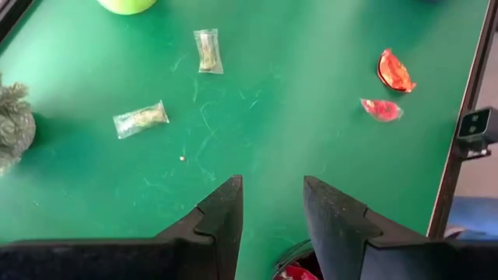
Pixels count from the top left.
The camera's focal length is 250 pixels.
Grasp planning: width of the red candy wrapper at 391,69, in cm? 4.1
